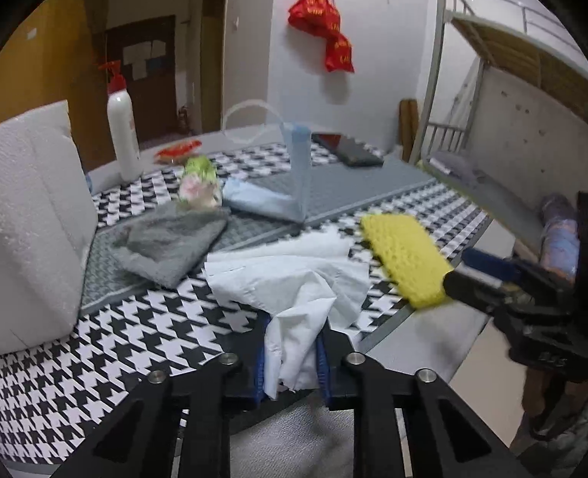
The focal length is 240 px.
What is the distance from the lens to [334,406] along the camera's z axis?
6.2 centimetres

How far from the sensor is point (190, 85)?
2564 mm

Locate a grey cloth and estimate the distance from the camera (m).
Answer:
[170, 246], 0.178 m

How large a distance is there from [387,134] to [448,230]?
2.063 m

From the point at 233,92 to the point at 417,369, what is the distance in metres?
1.960

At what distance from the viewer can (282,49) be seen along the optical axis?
1.034 meters

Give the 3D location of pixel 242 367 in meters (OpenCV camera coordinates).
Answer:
(-0.018, 0.044, 0.072)

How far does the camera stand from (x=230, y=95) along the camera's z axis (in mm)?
1591

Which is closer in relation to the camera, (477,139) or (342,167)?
(342,167)

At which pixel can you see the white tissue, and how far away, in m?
(289, 280), 0.118 m

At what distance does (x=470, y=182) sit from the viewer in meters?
1.140

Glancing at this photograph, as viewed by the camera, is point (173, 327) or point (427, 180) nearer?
point (173, 327)

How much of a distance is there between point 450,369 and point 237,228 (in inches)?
8.65

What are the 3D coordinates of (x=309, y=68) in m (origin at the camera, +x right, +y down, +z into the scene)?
(0.101, -1.065, 1.192)

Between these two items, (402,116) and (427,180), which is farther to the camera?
(402,116)

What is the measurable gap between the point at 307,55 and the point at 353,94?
502 mm

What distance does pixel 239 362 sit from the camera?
0.235 ft

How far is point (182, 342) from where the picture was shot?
0.131 metres

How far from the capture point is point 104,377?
0.099m
